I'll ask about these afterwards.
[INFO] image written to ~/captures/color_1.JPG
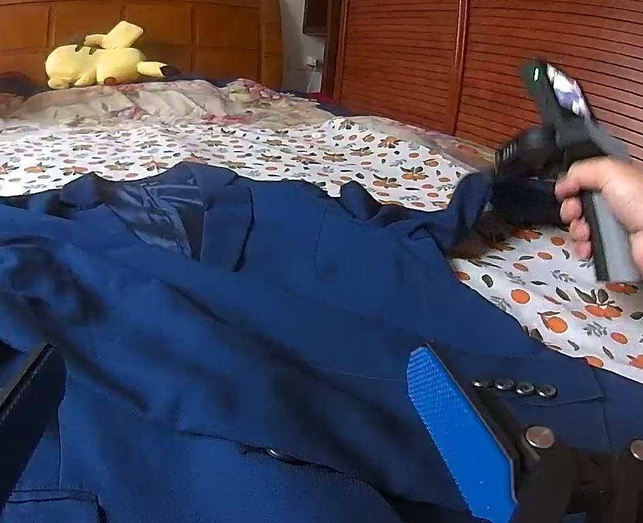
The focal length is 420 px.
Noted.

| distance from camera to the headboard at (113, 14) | 55.4 in |
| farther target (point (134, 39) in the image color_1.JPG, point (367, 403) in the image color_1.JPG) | point (134, 39) in the image color_1.JPG |
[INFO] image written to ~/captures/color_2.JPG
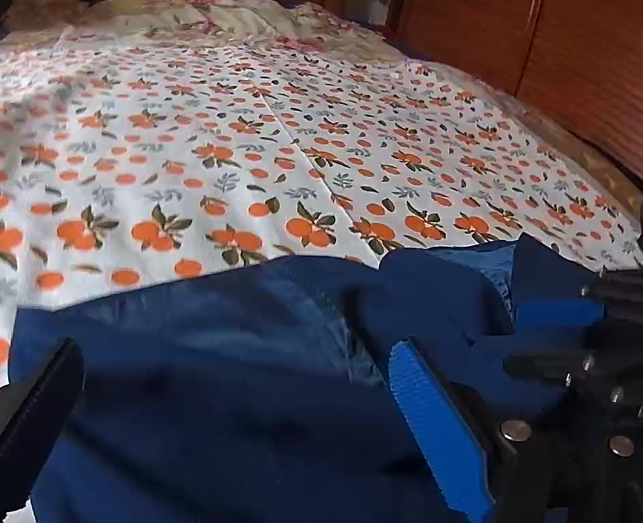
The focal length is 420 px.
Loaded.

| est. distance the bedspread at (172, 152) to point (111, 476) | 15.2 in |
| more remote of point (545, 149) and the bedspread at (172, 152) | point (545, 149) |
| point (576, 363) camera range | 7.3 in |
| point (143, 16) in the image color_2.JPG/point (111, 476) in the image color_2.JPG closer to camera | point (111, 476) in the image color_2.JPG |
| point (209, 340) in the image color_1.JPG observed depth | 9.1 in |
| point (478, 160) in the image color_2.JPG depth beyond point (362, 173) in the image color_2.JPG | 5.9 in |
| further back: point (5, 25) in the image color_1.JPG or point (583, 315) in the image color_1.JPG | point (5, 25) in the image color_1.JPG |
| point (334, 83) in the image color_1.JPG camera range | 65.6 in |
